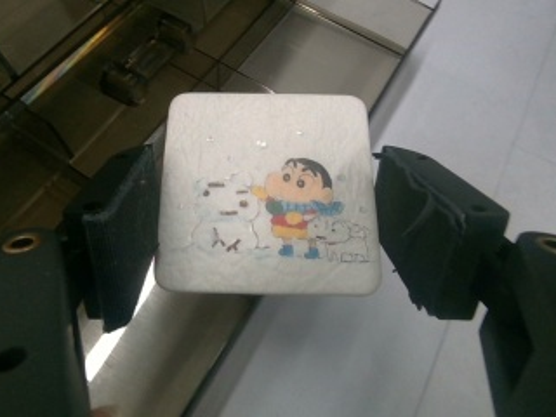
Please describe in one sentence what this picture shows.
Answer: A pale square item with rounded corners, printed with a cartoon child in a winter scene, is positioned between two black gripper fingers above a light floor and a shiny surface.
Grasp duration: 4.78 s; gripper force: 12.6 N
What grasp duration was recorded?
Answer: 4.78 s
How far is the card at [270, 204] from pixel [337, 384]? No need to be exact.
Answer: 7cm
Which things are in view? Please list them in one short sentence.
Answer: In view are two black gripper fingers, a white square item with a cartoon print, a shiny metallic and glassy structure, and a pale floor.
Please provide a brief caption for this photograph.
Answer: Gripper holding a cartoon-printed square
